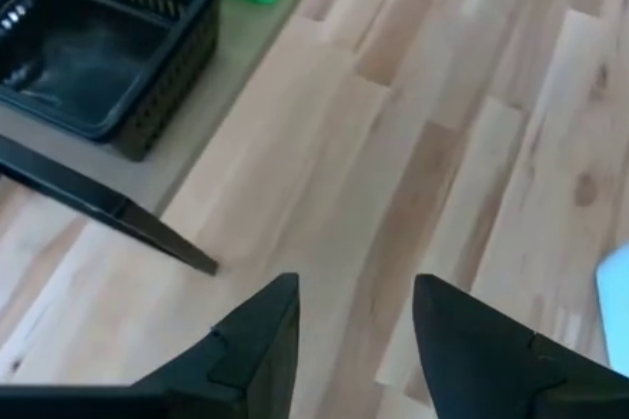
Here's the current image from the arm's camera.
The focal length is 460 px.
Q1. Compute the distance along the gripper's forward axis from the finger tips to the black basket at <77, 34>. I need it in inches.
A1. About 7.7 in, forward only.

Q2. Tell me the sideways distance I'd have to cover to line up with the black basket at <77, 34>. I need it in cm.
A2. Approximately 15.7 cm to the left.

